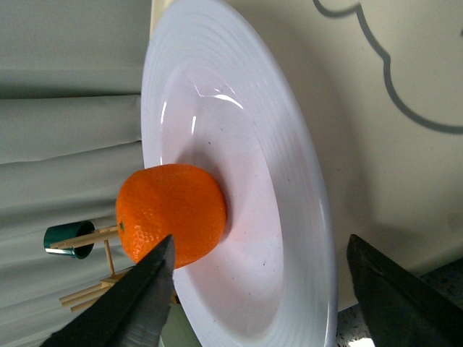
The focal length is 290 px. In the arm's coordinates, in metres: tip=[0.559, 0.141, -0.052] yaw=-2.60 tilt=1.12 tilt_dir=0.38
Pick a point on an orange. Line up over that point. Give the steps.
Orange: pixel (176, 199)
Going straight down, the gripper lands at: (281, 234)
Error right in the image ≈ -0.082 m
Error up in the image ≈ -0.020 m, after correcting for the viewing angle (in raw pixels, the point is above the landing spot)
Image right, in the arm's axes = (cos(yaw), sin(yaw)) = (cos(-2.60), sin(-2.60)) = (-0.857, -0.516)
Image up, in the arm's axes = (-sin(yaw), cos(yaw)) = (0.516, -0.857)
Move = error right × image right + error up × image up = -0.082 × (-0.857, -0.516) + (-0.020) × (0.516, -0.857) = (0.060, 0.059) m
New position = tip + move = (0.559, 0.141) + (0.060, 0.059) = (0.619, 0.200) m
Distance to move = √(0.060² + 0.059²) = 0.084 m
Lined up before moving (within 0.02 m)? 0.084 ≥ 0.02, so no
